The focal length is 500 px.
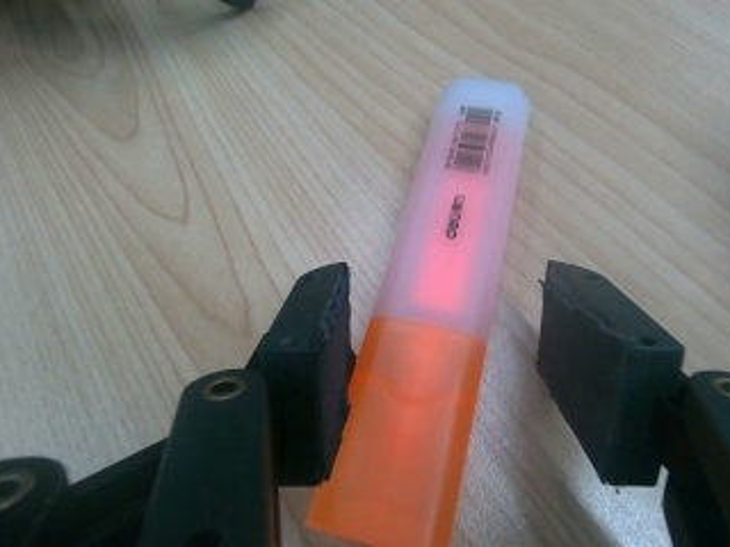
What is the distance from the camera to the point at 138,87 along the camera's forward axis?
0.169 metres

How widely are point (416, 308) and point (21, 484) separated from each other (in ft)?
0.218

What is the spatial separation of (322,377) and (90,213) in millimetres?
103

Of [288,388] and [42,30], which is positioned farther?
[42,30]

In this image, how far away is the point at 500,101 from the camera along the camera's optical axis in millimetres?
130

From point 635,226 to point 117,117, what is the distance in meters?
0.157

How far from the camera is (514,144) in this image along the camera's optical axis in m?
0.123

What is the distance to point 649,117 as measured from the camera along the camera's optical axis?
14.3cm

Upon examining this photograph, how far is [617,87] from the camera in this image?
0.151 m

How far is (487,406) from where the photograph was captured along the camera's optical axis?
4.05 inches

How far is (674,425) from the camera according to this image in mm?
64

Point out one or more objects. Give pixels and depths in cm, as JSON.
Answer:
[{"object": "orange highlighter", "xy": [459, 260], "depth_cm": 10.5}]

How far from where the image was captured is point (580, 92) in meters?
0.151

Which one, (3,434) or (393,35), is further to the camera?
(393,35)

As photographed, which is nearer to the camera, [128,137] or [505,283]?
[505,283]

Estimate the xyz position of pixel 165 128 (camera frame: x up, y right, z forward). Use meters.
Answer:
(0.045, -0.061, 0.157)

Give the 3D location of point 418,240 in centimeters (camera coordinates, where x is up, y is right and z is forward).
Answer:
(0.7, 1.2, 10.8)

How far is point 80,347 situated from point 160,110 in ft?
0.266
